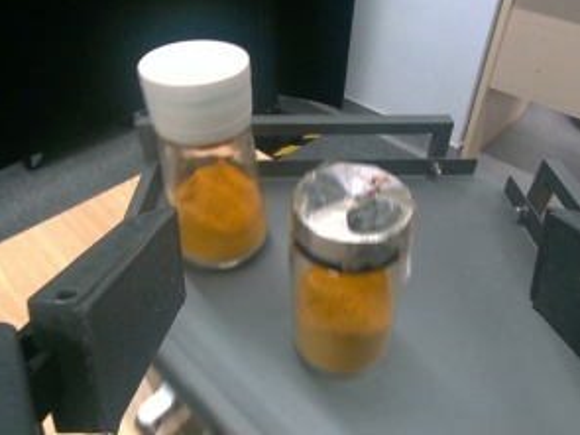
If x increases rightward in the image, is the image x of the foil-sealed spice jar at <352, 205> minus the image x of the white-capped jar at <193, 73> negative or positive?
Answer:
positive
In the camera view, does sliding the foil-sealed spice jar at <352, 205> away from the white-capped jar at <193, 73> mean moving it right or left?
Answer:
right
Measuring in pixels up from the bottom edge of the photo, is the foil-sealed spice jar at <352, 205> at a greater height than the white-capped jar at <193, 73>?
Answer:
no
